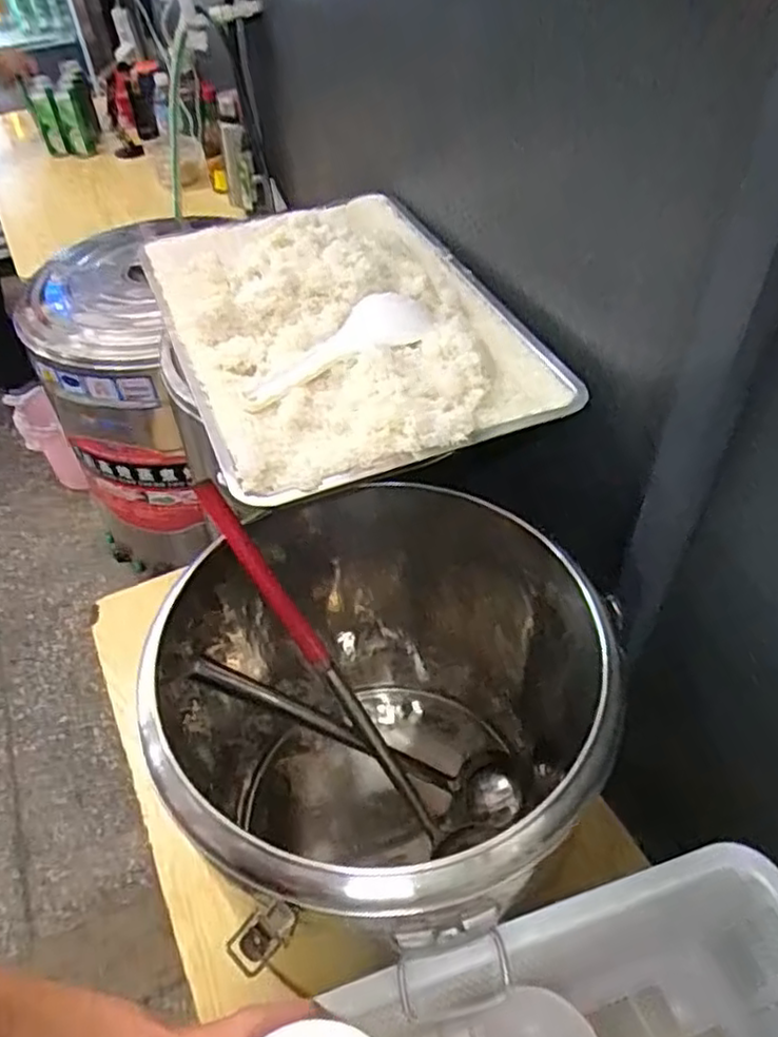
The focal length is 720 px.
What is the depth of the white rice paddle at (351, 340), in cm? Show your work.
Opposite edges: (246, 397), (431, 315)
Real size ≈ 22.3 cm
Size in pixels = √((431 − 246)² + (397 − 315)²) = 202 px
Depth = focal length × real size / size in pixels = 720 × 22.3 / 202 = 79.5 cm
